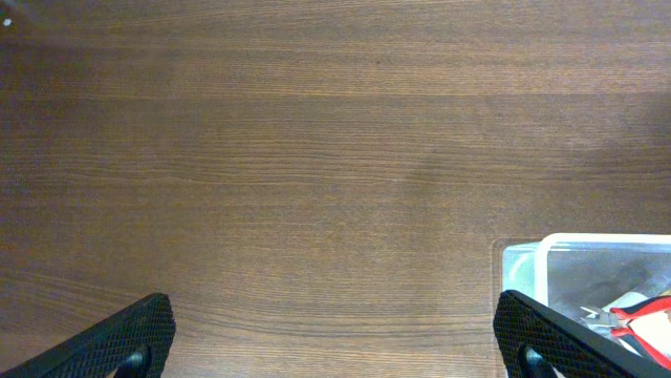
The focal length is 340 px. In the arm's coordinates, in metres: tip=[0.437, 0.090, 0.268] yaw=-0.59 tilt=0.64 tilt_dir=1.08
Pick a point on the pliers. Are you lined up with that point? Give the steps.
Pliers: pixel (615, 319)
Going straight down, the gripper lands at: (355, 267)
Offset right in the picture ≈ 0.250 m
Offset up in the picture ≈ -0.047 m
Picture right, in the arm's axes = (cos(yaw), sin(yaw)) = (cos(-0.59), sin(-0.59)) = (0.831, -0.556)
Picture up, in the arm's axes = (-sin(yaw), cos(yaw)) = (0.556, 0.831)
Move = offset right × picture right + offset up × picture up = 0.250 × (0.831, -0.556) + (-0.047) × (0.556, 0.831) = (0.182, -0.178) m
Goal = tip + move = (0.437, 0.090) + (0.182, -0.178) = (0.619, -0.088) m
Length of the move = √(0.182² + (-0.178)²) = 0.255 m
Lined up (within 0.02 m)? 0.255 ≥ 0.02, so no
